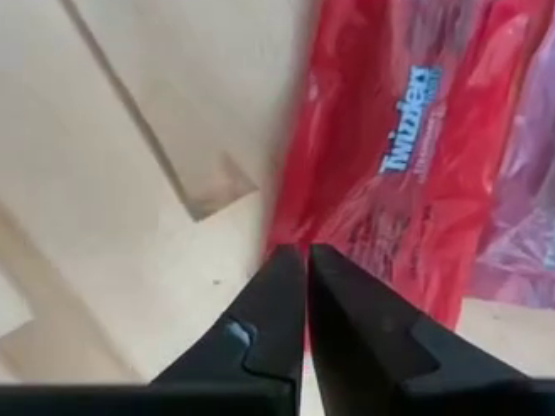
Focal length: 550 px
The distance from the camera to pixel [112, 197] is thirteen centimetres.
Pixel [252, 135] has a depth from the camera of thirteen centimetres.
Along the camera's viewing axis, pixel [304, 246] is thirteen centimetres out.
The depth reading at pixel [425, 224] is fourteen centimetres.
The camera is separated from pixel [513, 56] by fourteen centimetres.
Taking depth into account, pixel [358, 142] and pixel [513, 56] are five centimetres apart.
